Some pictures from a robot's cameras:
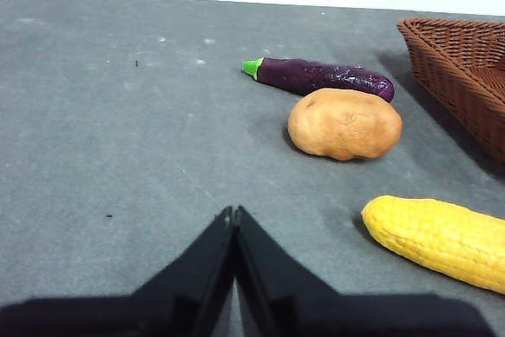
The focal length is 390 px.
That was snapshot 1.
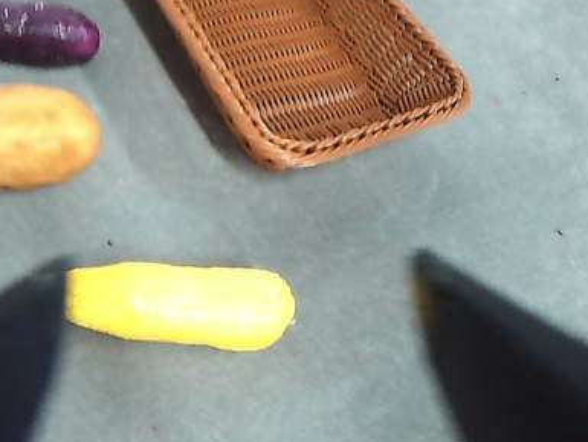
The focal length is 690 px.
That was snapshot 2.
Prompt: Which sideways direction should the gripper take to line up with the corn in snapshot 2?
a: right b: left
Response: b

